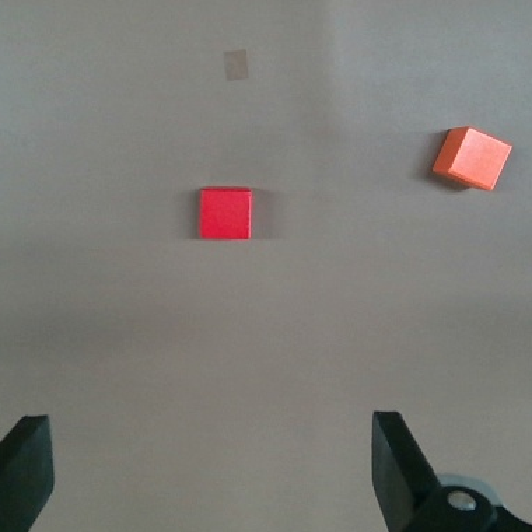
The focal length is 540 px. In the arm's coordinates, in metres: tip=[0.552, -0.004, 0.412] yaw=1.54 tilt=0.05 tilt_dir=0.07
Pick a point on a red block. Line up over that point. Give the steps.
Red block: at (224, 206)
Going straight down, the gripper lands at: (237, 231)
Error right in the image: about -0.012 m
Error up in the image: about 0.025 m
Image right, in the arm's axes = (cos(yaw), sin(yaw)) = (cos(1.54), sin(1.54)) = (0.031, 1.000)
Image up, in the arm's axes = (-sin(yaw), cos(yaw)) = (-1.000, 0.031)
Move = error right * image right + error up * image up = -0.012 * (0.031, 1.000) + 0.025 * (-1.000, 0.031) = (-0.025, -0.011) m
Goal = tip + move = (0.552, -0.004) + (-0.025, -0.011) = (0.527, -0.015) m
Length of the move = sqrt((-0.025)^2 + (-0.011)^2) = 0.027 m
Already lined up (within 0.02 m)? 0.027 >= 0.02, so no
